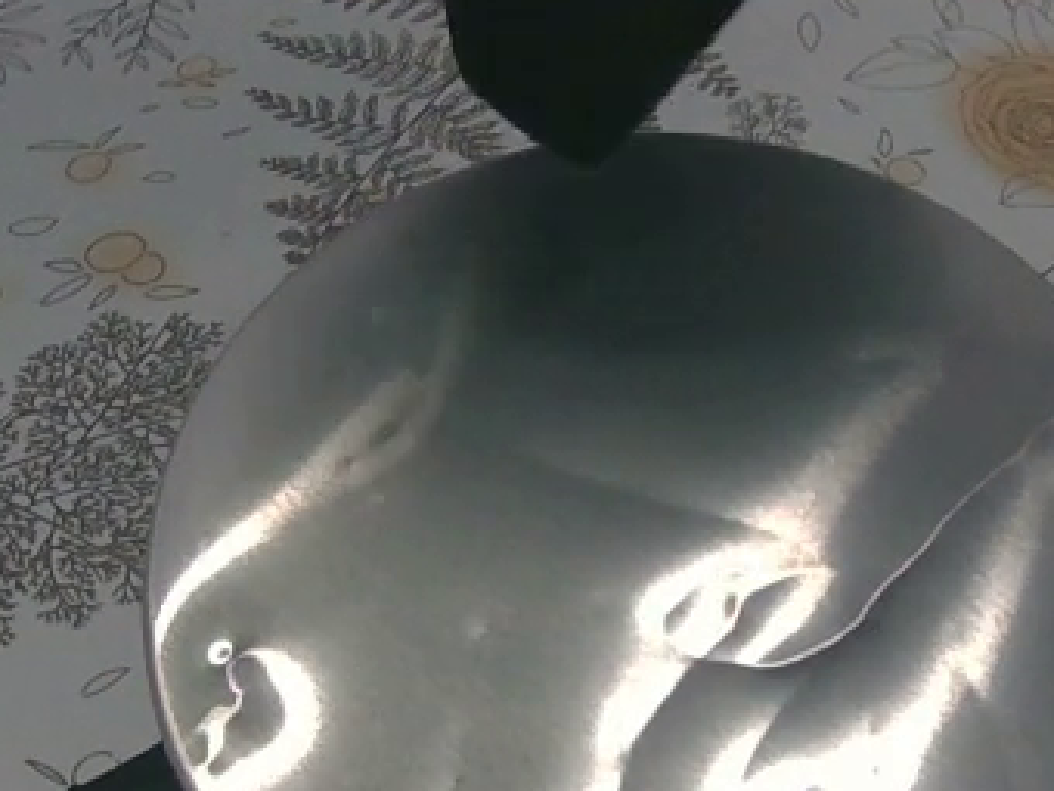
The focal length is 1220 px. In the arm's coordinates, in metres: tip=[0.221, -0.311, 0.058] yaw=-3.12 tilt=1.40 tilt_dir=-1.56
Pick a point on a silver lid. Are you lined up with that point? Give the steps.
Silver lid: pixel (680, 618)
Going straight down, the gripper lands at: (658, 713)
Offset right in the picture ≈ -0.002 m
Offset up in the picture ≈ -0.017 m, after correcting for the viewing angle (in raw pixels, the point is above the landing spot)
Picture right, in the arm's axes = (cos(yaw), sin(yaw)) = (cos(-3.12), sin(-3.12)) = (-1.000, -0.022)
Picture up, in the arm's axes = (-sin(yaw), cos(yaw)) = (0.022, -1.000)
Move = offset right × picture right + offset up × picture up = -0.002 × (-1.000, -0.022) + (-0.017) × (0.022, -1.000) = (0.002, 0.017) m
Target = tip + move = (0.221, -0.311) + (0.002, 0.017) = (0.223, -0.294) m
Distance to move = √(0.002² + 0.017²) = 0.017 m
Lined up (within 0.02 m)? 0.017 < 0.02, so yes
